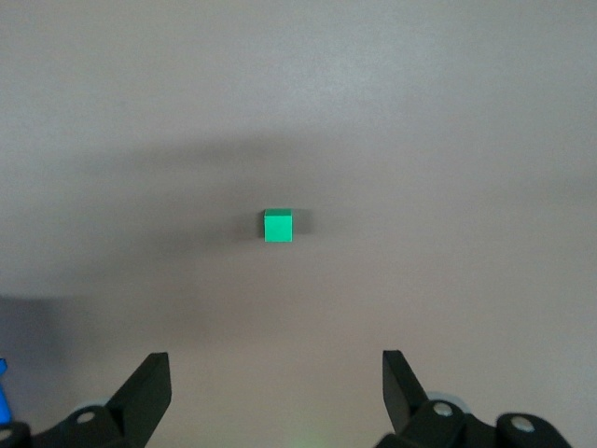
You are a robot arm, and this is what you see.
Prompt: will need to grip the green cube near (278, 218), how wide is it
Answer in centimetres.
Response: approx. 3.6 centimetres

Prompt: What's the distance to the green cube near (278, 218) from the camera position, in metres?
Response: approx. 0.460 metres

